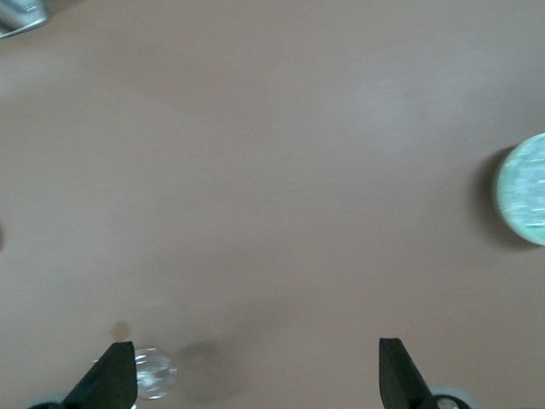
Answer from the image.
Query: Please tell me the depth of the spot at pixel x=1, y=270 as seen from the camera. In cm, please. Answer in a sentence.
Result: The depth is 55.5 cm.
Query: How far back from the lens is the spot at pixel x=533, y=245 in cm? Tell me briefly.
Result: Around 52.0 cm.
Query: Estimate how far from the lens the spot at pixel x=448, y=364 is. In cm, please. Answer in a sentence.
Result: Its depth is about 53.7 cm.
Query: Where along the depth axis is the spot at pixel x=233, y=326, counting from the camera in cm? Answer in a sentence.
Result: I'd say 54.6 cm.
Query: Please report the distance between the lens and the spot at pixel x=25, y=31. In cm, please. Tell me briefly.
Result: About 53.1 cm from the camera.
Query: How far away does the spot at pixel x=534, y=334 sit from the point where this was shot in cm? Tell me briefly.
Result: Maybe 52.9 cm.
